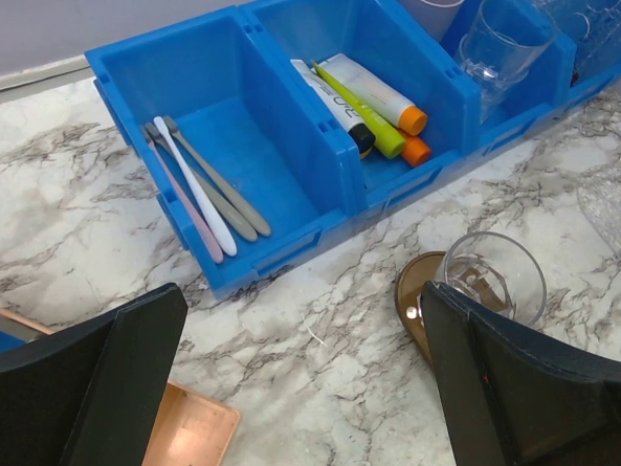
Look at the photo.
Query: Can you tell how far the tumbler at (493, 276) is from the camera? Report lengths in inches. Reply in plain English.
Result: From where the picture was taken, the tumbler at (493, 276) is about 14 inches away.
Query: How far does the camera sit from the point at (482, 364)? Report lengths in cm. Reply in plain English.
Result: The estimated depth of the point at (482, 364) from the camera is 10 centimeters.
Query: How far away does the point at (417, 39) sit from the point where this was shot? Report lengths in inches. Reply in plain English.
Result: The point at (417, 39) sits 17 inches from the camera.
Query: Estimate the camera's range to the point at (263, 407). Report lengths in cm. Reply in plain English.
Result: Measured from the camera, the point at (263, 407) is 36 centimeters away.
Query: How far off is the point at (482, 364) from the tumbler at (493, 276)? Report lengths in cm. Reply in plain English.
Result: The point at (482, 364) lies at a distance from the tumbler at (493, 276) of about 29 centimeters.
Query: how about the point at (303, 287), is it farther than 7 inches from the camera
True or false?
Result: True.
